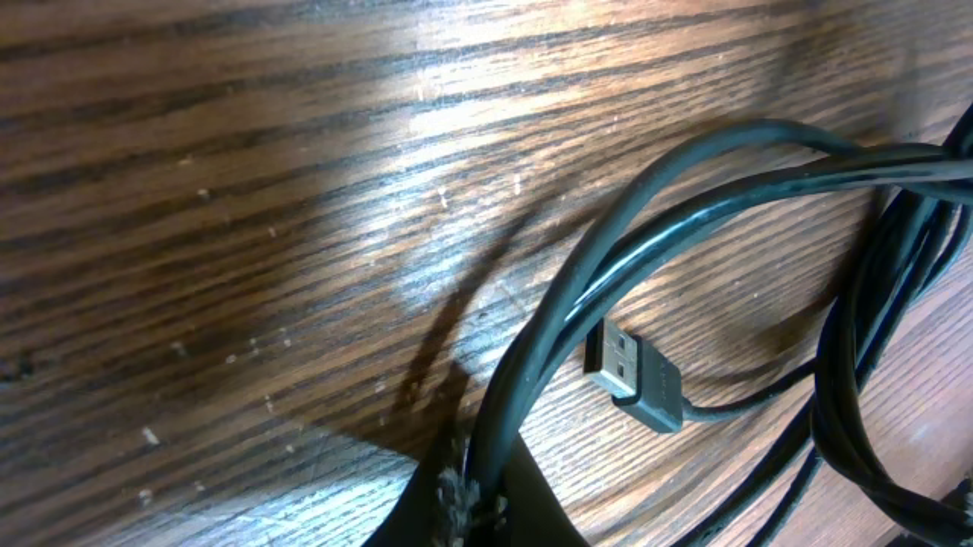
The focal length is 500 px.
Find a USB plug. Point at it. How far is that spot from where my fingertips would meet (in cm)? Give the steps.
Where the fingertips would meet: at (483, 449), depth ≈ 9.5 cm
USB plug: at (627, 365), depth ≈ 10.1 cm
Ahead = object depth - fingertip depth = 10.1 - 9.5 = 0.6 cm
Right of the fingertips ≈ 2.9 cm
Down from the fingertips ≈ -1.5 cm
Total distance = √(ahead² + right² + down²) = √(0.6² + 2.9² + (-1.5)²) = 3.3 cm
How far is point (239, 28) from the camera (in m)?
0.055
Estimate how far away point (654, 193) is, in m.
0.090
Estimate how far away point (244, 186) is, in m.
0.062
